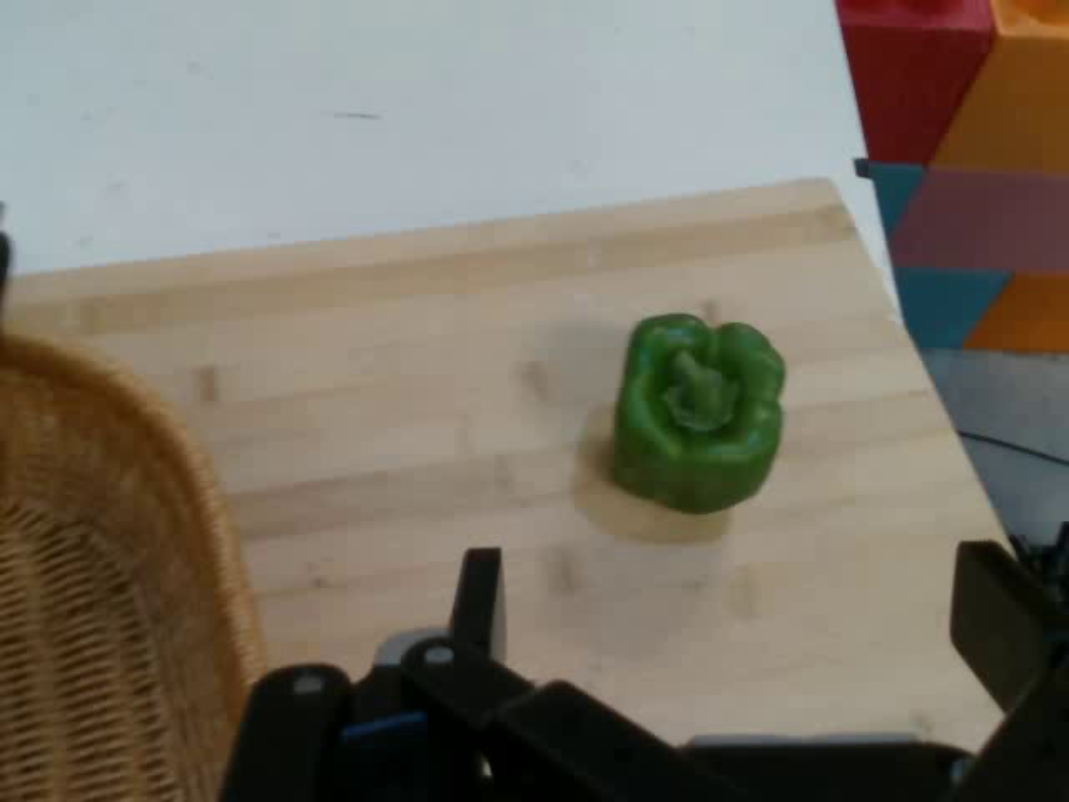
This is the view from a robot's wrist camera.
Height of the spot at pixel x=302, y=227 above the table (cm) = 0
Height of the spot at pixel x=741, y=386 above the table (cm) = 8
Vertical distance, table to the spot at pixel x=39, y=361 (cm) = 7
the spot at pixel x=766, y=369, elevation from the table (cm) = 8
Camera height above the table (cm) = 41
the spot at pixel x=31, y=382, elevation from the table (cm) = 6
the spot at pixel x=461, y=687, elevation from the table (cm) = 28
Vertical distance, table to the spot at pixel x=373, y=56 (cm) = 0
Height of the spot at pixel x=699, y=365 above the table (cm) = 8
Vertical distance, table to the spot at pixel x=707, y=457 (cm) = 7
